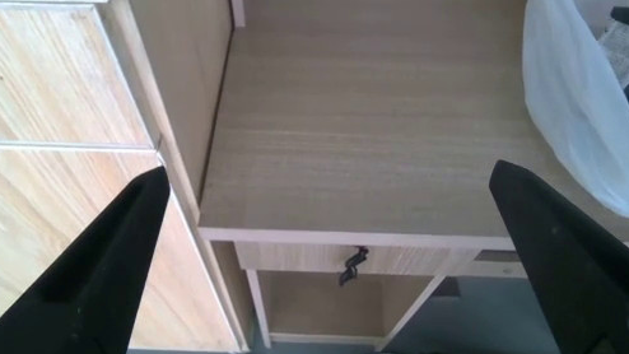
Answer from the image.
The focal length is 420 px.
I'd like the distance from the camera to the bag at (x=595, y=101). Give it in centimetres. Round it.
It's 43 cm away.

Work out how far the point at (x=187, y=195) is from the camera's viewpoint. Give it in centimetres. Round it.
I'd say 42 cm.

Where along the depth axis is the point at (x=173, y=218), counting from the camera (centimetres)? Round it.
Maybe 43 cm.

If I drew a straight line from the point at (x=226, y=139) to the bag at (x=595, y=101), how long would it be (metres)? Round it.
About 0.39 m apart.

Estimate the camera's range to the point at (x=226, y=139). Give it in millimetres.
Looks like 495 mm.

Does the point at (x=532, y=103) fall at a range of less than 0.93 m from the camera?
Yep

